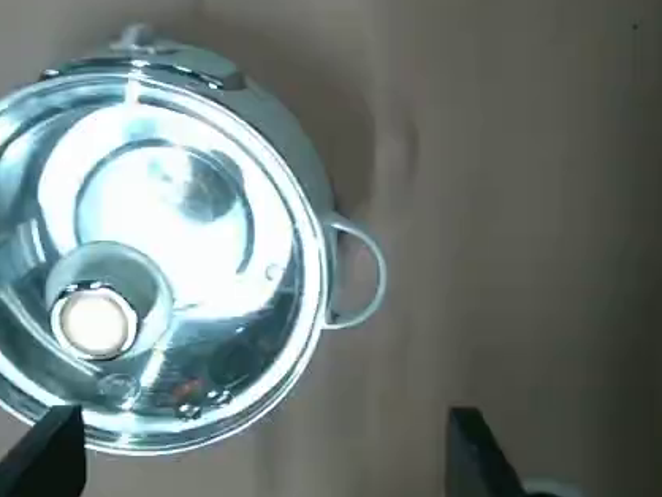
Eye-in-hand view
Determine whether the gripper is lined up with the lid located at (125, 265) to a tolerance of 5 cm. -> no
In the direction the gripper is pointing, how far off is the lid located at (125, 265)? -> 16.9 cm
